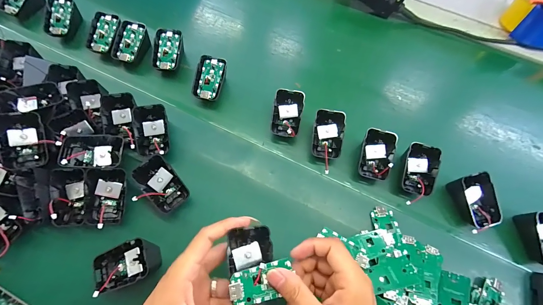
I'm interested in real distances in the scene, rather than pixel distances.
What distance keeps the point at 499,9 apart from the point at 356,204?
57.1cm

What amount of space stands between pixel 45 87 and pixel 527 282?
2.227ft

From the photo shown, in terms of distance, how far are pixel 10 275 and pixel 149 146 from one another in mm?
217

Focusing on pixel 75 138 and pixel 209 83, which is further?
pixel 209 83

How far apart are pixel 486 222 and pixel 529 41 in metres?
0.414

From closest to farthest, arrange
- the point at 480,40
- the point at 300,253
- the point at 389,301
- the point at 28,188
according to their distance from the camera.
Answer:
the point at 300,253, the point at 389,301, the point at 28,188, the point at 480,40

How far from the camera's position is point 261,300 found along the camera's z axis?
0.235 m

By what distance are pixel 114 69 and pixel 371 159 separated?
0.446 metres

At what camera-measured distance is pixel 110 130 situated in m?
0.349

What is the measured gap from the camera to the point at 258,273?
240 mm

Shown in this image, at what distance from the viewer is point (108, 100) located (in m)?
0.353

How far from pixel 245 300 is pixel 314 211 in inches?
5.88

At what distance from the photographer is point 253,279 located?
23.8 centimetres

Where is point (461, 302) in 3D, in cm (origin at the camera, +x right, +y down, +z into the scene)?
(21.1, 16.6, 28.3)

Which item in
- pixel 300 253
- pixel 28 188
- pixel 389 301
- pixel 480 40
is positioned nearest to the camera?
pixel 300 253

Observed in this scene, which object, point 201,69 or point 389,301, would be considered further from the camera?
point 201,69

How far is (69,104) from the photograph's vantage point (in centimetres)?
35.3

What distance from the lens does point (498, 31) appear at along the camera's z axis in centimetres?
51.0

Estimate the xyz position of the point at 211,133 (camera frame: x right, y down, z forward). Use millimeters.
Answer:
(-91, -28, 388)

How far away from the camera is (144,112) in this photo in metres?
0.350

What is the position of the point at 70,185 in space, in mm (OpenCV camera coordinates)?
(-258, 43, 329)

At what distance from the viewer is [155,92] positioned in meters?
0.410

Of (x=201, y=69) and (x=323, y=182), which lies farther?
(x=201, y=69)
